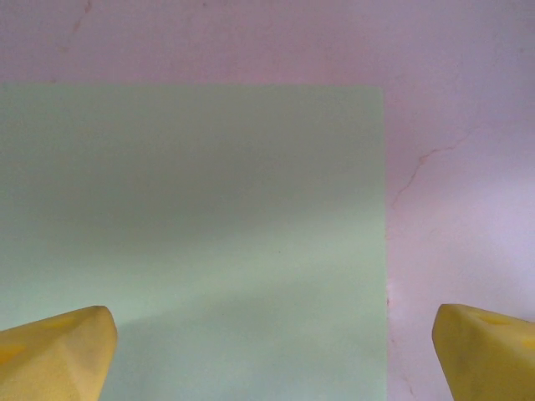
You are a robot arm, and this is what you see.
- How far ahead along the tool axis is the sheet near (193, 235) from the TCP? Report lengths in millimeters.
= 52
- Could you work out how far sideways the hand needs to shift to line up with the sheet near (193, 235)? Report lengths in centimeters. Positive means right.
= -3.4
